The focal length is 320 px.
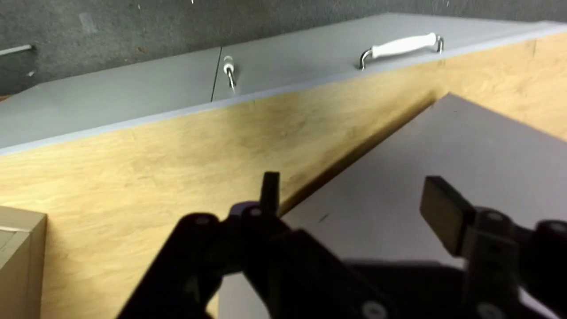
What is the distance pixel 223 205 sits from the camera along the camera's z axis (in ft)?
1.58

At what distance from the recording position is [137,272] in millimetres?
512
